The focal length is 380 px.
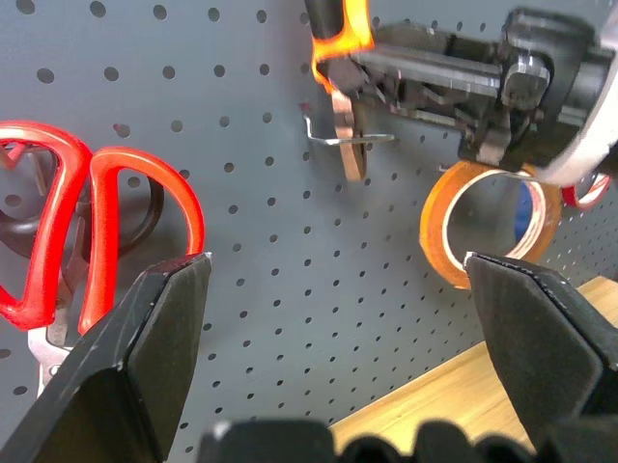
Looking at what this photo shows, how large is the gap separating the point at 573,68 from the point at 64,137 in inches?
7.11

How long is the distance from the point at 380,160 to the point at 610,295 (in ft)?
1.309

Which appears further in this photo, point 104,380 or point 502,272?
point 502,272

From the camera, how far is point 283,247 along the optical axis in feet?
0.839

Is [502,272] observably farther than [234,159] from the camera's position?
No

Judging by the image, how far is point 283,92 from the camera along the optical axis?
215mm

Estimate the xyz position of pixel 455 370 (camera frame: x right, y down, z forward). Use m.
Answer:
(0.151, 0.143, 0.390)

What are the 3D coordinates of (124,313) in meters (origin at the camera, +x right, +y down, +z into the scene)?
(-0.034, 0.015, 0.070)

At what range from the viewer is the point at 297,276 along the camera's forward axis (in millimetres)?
271

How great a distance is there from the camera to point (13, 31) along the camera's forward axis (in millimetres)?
156

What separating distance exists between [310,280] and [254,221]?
66 millimetres

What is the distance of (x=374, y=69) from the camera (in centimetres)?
15.0

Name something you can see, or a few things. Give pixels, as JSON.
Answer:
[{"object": "metal hook", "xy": [332, 142]}]

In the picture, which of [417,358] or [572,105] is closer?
[572,105]

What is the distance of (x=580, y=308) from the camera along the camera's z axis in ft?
0.235

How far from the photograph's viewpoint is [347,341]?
32.5 cm

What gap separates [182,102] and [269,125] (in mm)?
50

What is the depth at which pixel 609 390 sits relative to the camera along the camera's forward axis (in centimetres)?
6.1
